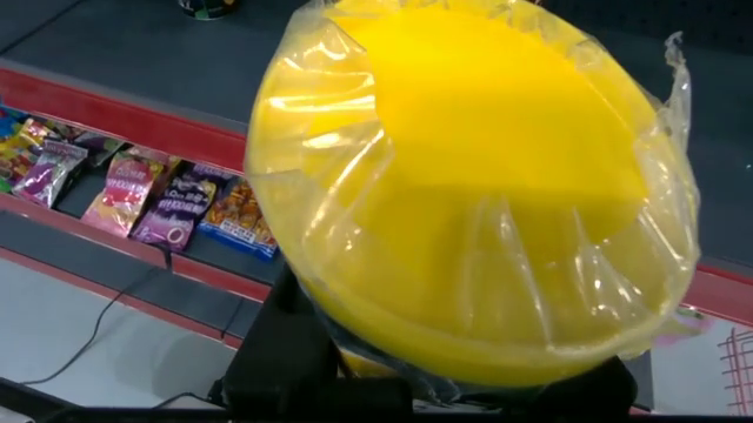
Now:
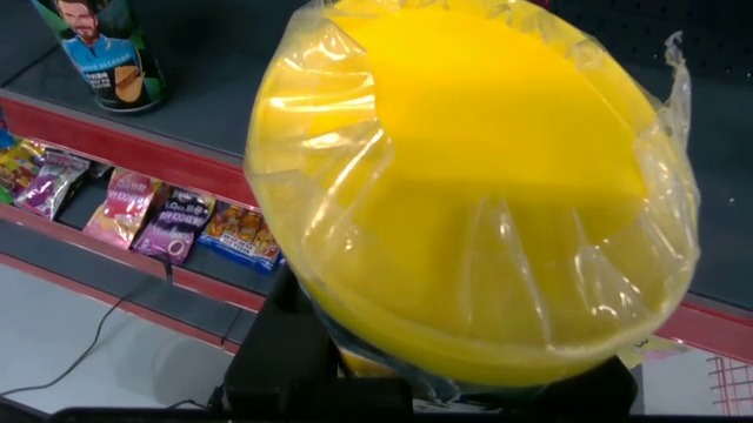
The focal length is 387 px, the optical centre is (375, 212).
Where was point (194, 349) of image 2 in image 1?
[194, 343]
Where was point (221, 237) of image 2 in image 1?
[221, 225]
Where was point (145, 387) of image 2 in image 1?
[144, 381]
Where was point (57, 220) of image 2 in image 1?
[54, 208]
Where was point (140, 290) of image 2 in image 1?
[139, 283]
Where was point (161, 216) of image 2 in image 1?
[161, 204]
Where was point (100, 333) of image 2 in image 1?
[99, 326]
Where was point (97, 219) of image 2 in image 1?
[95, 207]
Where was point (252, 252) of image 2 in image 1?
[252, 239]
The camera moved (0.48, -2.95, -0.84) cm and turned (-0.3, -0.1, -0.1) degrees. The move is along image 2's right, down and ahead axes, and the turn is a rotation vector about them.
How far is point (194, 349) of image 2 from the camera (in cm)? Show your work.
In image 1: (194, 343)
Lens distortion: small
Without the rotation = (194, 343) rotated by (0.3, 0.1, 0.1) degrees = (195, 340)
Parallax in y = 340 - 349 = -9 px, too small to triangulate
Depth by eye ≈ 111.2 cm
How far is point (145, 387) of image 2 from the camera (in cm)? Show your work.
In image 1: (144, 381)
Lens distortion: small
Without the rotation = (144, 381) rotated by (0.3, 0.1, 0.1) degrees = (145, 378)
Parallax in y = 378 - 387 = -9 px, too small to triangulate
Depth by eye ≈ 107.1 cm
